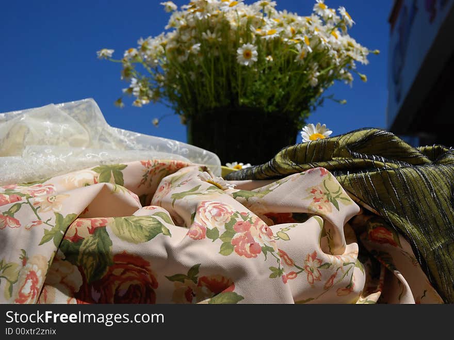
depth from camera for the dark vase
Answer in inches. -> 37 inches
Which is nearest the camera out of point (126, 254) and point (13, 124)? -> point (126, 254)
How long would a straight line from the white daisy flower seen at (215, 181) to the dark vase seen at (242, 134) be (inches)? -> 13 inches
